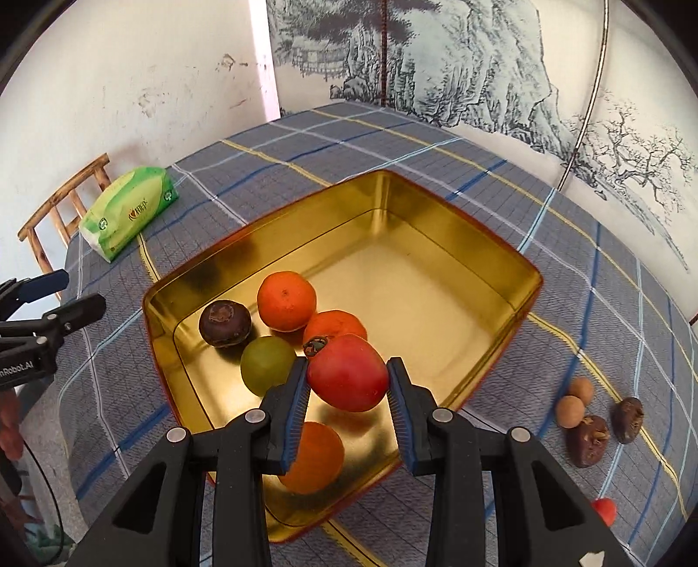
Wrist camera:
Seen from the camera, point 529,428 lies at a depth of 13.7 centimeters.
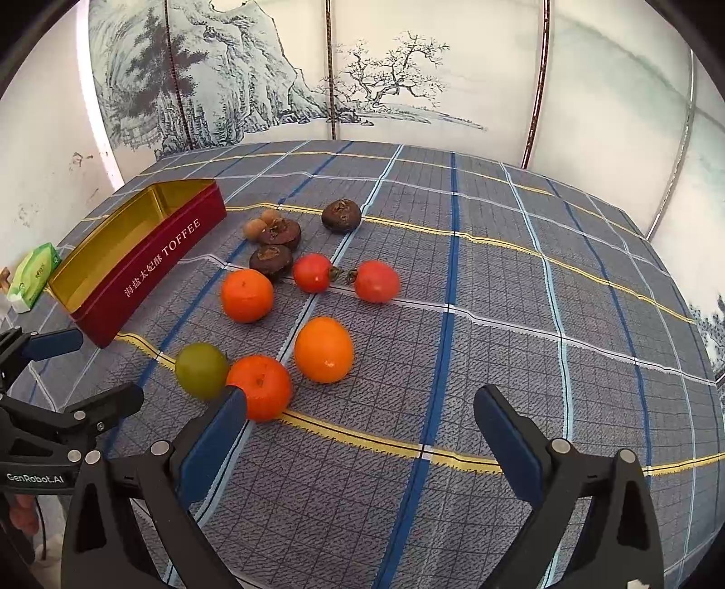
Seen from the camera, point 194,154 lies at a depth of 57.9 centimeters.
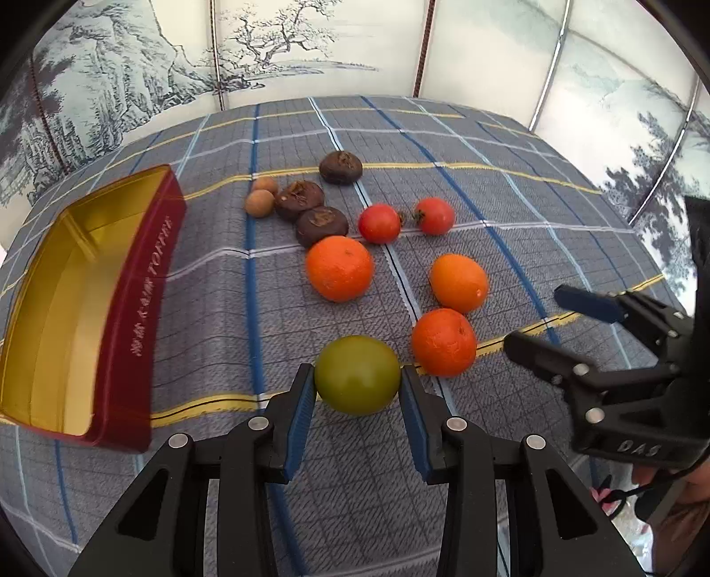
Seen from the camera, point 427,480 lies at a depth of 6.4 centimeters.
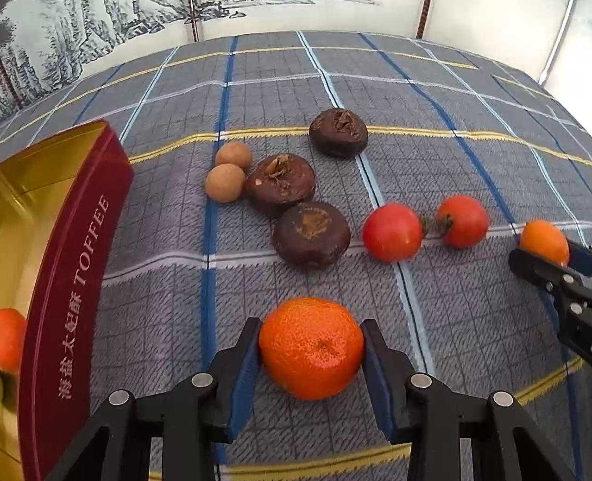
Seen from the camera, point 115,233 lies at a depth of 16.5 centimeters.
